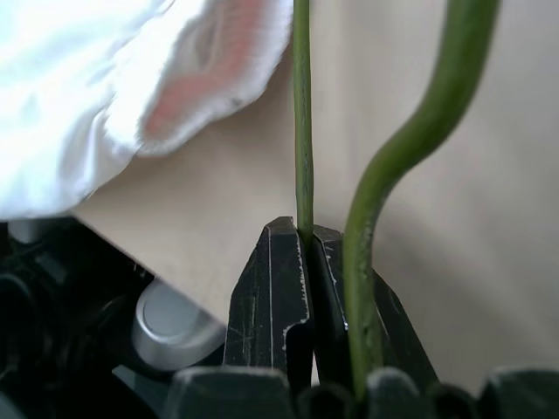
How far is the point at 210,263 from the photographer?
0.128 metres

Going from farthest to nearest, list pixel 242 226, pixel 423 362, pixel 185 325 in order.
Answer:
pixel 185 325 > pixel 242 226 > pixel 423 362

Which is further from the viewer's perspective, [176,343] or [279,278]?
[176,343]

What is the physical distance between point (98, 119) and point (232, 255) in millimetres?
66

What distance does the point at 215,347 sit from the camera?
0.304 meters

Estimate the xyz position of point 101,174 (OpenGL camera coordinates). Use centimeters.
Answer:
(-6.5, 1.2, -12.9)

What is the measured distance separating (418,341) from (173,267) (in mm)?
101

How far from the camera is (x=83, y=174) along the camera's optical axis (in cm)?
13.0

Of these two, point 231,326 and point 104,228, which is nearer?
point 231,326

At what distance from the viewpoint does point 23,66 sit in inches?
5.67

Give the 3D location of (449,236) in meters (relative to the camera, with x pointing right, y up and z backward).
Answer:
(0.047, -0.008, -0.094)

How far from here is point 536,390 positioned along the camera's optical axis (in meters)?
0.047

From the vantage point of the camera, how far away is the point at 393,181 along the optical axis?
0.198ft

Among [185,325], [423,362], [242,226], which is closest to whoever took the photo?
[423,362]

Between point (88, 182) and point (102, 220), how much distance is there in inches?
0.85

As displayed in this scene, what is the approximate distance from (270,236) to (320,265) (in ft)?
0.041

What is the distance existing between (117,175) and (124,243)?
0.029 m

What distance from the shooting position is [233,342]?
0.188ft

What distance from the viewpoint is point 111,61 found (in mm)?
122

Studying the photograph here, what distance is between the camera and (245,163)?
11.8 cm

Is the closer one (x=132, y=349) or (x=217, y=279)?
(x=217, y=279)

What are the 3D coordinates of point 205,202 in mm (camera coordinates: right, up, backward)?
(-26, 2, -126)

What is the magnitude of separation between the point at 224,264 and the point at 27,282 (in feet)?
0.935
